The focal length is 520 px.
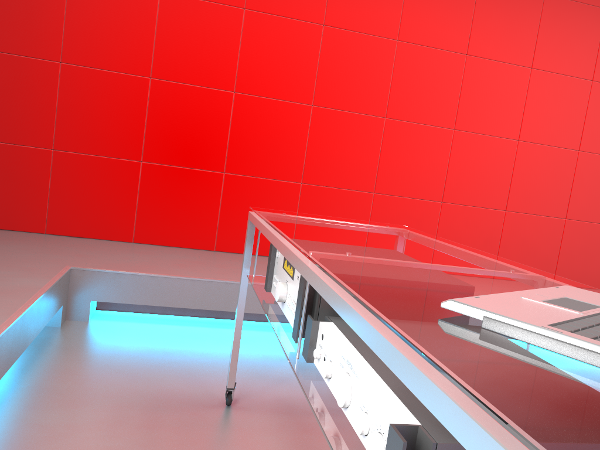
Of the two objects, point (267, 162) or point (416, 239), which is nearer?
point (416, 239)

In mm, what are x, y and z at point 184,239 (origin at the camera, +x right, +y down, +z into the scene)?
(-721, 90, 3252)

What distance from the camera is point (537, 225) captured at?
3.77 metres

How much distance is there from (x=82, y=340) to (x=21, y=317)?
543mm

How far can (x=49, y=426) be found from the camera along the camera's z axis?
1.50m

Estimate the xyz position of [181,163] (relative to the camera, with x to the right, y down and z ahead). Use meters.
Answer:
(-0.72, -0.38, 3.19)

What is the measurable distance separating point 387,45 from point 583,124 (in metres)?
1.59

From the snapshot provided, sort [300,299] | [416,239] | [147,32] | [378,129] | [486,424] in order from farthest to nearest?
1. [378,129]
2. [147,32]
3. [416,239]
4. [300,299]
5. [486,424]

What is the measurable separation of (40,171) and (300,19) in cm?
181

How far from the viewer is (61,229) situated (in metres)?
3.09

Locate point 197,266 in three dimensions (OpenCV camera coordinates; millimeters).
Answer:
(-547, 221, 2782)

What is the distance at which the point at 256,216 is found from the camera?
1565 millimetres

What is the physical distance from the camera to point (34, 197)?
3041 mm

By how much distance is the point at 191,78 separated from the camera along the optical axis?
3.14 m

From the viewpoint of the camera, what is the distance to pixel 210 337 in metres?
2.43

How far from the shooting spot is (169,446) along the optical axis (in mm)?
1488

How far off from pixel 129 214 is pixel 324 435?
270 centimetres

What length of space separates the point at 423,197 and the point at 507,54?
3.70 feet

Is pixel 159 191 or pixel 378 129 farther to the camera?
pixel 378 129

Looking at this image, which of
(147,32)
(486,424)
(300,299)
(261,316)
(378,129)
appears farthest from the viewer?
(378,129)

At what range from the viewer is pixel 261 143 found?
3.27m

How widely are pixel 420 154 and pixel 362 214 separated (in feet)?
1.85

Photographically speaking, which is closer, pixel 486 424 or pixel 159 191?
pixel 486 424
